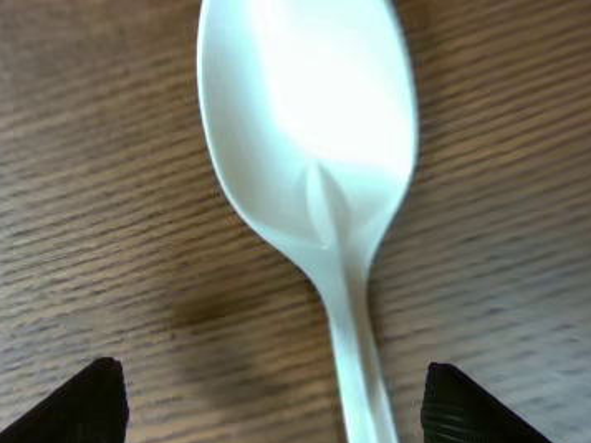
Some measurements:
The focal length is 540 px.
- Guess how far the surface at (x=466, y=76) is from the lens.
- 10.5 cm
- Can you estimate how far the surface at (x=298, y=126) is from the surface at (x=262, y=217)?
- 1.8 cm
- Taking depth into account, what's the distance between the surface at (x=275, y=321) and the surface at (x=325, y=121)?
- 4.3 cm
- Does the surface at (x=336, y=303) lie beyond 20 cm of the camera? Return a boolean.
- False
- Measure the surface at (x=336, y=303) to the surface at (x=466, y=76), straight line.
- 5.1 cm
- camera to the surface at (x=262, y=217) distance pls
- 9.8 cm
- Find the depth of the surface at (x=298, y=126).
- 9.6 cm
